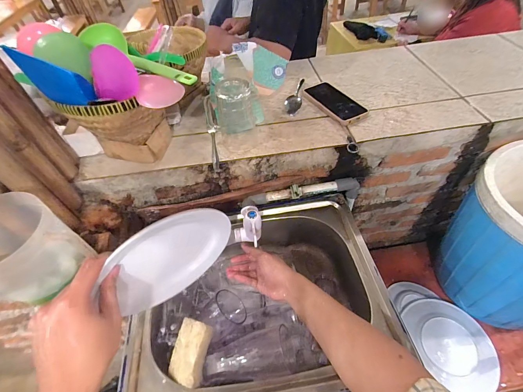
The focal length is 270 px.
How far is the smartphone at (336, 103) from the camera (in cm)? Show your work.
Opposite edges: (310, 87), (358, 119)
Real size across the line of sight ≈ 14.2 cm
Size in pixels = sqrt((358 - 310)^2 + (119 - 87)^2) = 58 px
Distance = focal length * real size / size in pixels = 270 * 14.2 / 58 = 66.1 cm
